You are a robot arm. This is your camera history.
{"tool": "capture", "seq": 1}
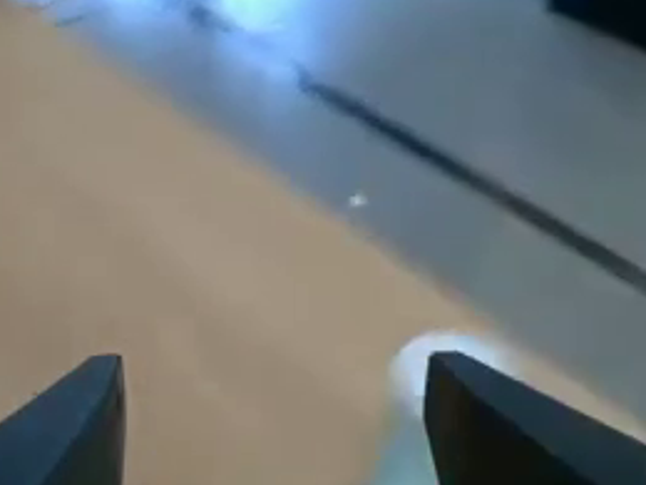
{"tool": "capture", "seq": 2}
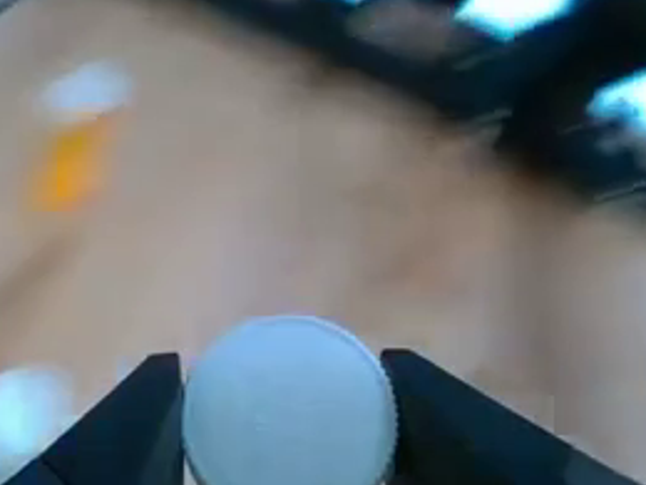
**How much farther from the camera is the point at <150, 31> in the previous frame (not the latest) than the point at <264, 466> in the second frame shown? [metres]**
2.26 metres

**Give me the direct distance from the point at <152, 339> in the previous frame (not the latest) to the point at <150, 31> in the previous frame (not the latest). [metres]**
roughly 2.24 metres

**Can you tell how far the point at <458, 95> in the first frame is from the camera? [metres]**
roughly 2.30 metres

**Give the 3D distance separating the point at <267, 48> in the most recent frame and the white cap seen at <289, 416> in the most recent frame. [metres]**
roughly 0.50 metres

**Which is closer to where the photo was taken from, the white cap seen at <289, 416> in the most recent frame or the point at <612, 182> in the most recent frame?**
the white cap seen at <289, 416> in the most recent frame

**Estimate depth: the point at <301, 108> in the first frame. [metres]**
roughly 2.15 metres

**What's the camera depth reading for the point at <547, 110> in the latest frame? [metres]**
roughly 0.56 metres

